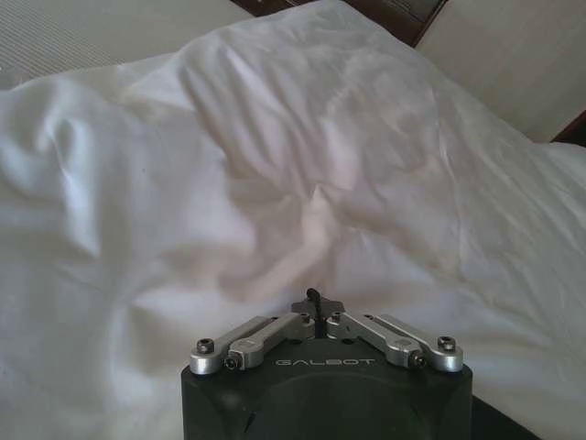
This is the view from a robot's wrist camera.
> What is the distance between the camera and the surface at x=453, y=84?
~123 cm
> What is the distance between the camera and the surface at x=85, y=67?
~59 cm
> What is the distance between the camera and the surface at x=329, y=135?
~42 cm
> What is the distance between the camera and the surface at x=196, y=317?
~20 cm
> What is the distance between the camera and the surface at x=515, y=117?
~316 cm
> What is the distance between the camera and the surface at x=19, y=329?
~15 cm
